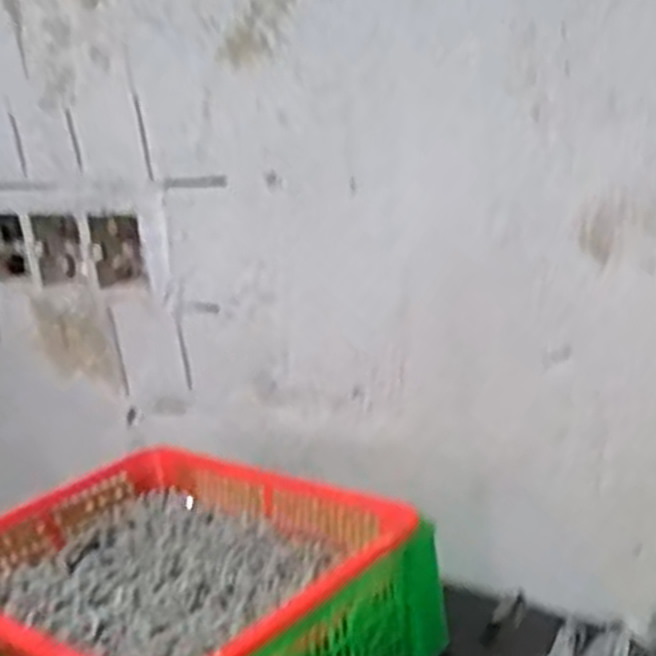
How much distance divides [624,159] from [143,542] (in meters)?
0.44

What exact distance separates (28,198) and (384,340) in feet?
1.41

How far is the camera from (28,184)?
0.98 metres

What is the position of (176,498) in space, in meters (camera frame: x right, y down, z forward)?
(-0.119, 0.136, 0.770)

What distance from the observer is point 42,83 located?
900 mm

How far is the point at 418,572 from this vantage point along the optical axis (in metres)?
0.62

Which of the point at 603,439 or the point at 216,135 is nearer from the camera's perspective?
the point at 603,439

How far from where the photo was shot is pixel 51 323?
99.4cm

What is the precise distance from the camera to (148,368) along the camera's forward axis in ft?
3.04

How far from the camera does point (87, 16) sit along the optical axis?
0.85 m

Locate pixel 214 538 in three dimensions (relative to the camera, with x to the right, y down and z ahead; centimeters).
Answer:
(-8.4, 15.7, 71.2)

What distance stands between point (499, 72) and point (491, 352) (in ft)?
0.61

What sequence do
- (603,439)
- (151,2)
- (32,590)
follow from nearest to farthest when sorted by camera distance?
(603,439) → (32,590) → (151,2)

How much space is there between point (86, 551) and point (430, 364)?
0.972ft

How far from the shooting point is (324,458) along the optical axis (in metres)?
0.83

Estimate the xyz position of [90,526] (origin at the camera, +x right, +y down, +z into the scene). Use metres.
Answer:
(-0.182, 0.155, 0.757)

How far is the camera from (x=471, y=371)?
26.83 inches

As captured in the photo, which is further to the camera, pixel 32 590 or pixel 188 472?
pixel 188 472

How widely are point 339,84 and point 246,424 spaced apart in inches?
12.62

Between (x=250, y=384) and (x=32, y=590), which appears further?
(x=250, y=384)

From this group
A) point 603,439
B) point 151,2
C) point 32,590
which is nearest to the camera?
point 603,439

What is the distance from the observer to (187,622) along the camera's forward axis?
2.123 feet

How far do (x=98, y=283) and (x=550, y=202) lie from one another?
51.1 cm
